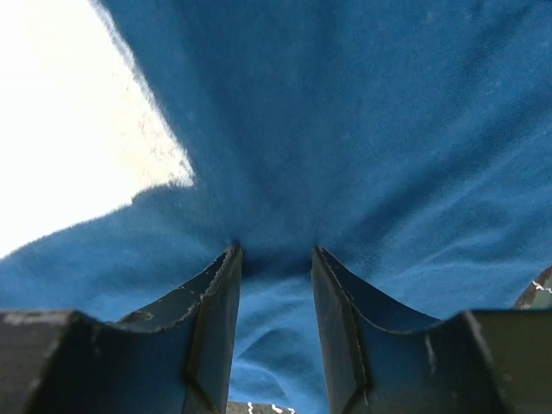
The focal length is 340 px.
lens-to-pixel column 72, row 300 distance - 15.8 centimetres
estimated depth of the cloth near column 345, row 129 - 12.5 centimetres
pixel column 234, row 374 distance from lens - 19.8 centimetres
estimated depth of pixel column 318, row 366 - 20.2 centimetres
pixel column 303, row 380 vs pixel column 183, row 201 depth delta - 6.7 centimetres
